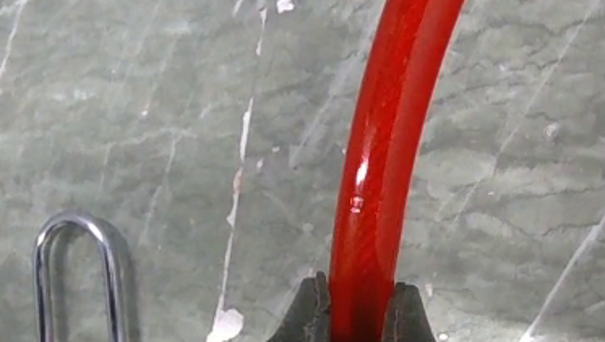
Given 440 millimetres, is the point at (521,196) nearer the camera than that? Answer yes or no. Yes.
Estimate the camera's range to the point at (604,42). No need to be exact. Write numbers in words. Two hundred sixteen millimetres.
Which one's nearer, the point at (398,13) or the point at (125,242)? The point at (398,13).
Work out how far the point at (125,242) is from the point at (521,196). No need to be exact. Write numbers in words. One hundred sixty-eight millimetres.
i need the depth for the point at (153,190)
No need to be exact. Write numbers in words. Three hundred millimetres.
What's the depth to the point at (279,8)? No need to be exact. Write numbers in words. Two hundred seventy-two millimetres.
